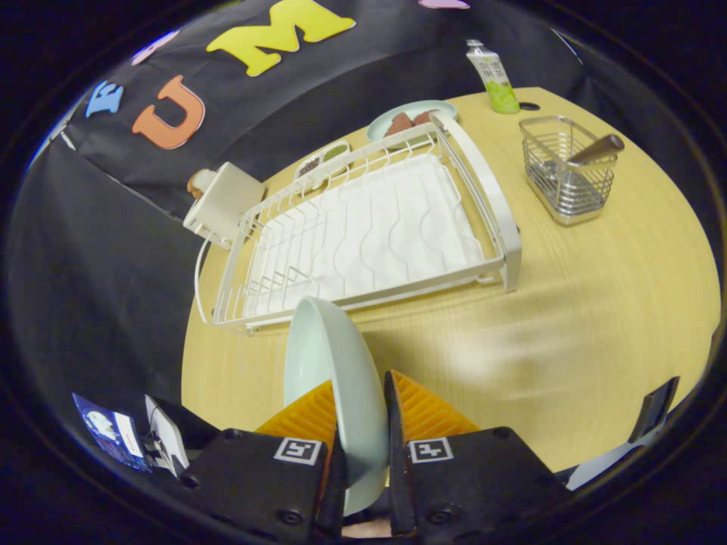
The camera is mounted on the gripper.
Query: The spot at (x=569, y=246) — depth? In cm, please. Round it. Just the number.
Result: 18
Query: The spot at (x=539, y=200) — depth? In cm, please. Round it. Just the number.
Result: 22
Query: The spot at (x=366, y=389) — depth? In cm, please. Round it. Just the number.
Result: 10
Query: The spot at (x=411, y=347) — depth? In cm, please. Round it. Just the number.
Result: 22
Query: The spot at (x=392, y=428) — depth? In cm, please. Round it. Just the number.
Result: 8
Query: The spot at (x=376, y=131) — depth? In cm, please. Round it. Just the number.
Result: 46
